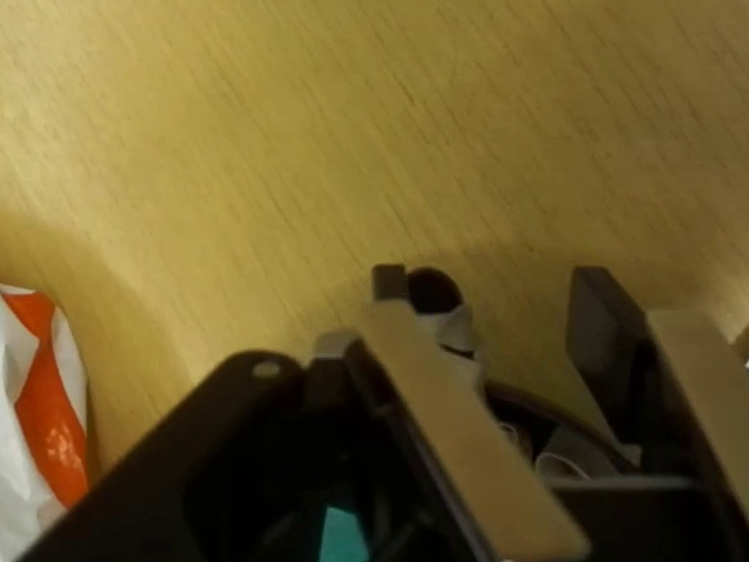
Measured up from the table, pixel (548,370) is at 0.0 centimeters.
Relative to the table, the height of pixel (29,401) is 2.3 centimeters.
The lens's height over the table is 26.1 centimeters.
